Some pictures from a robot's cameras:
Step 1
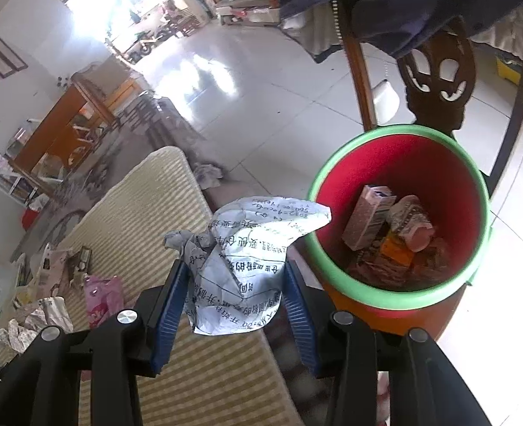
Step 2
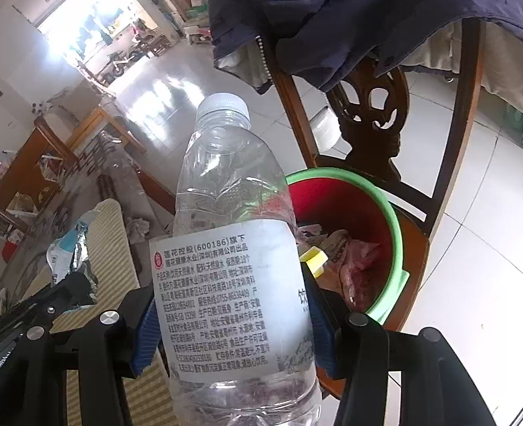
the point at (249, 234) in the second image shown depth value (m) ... 0.085
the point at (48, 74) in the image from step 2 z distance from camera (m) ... 2.262
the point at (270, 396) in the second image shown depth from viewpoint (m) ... 0.075
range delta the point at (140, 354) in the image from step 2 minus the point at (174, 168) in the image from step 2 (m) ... -1.694
